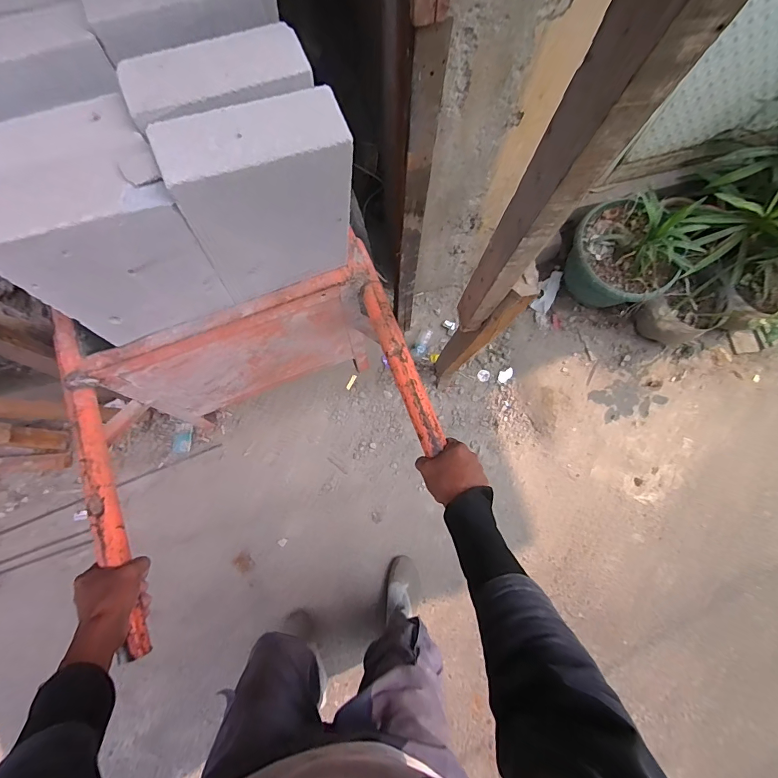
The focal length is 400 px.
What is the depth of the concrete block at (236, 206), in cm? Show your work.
Endpoints: (232, 105), (296, 283)
True size ≈ 24.9 cm
Size in pixels = √((296 - 232)² + (283 - 105)²) = 189 px
Distance = focal length · true size / size in pixels = 400 · 24.9 / 189 = 52.7 cm
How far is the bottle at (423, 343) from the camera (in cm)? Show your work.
Endpoints: (429, 329), (415, 358)
True size ≈ 11.6 cm
Size in pixels = √((429 - 415)² + (358 - 329)²) = 32 px
Distance = focal length · true size / size in pixels = 400 · 11.6 / 32 = 145.0 cm
